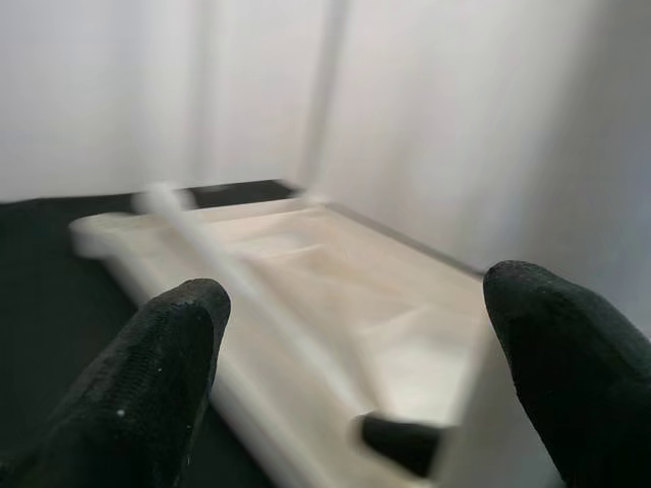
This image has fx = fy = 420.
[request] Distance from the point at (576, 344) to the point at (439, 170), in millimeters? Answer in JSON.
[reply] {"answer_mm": 790}
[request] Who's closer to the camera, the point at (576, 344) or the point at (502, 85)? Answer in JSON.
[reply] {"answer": "point at (576, 344)"}
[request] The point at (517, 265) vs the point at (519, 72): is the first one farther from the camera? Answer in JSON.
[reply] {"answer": false}
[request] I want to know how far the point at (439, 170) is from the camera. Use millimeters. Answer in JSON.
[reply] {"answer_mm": 820}
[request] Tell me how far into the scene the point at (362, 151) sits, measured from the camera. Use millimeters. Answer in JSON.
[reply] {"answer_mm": 863}
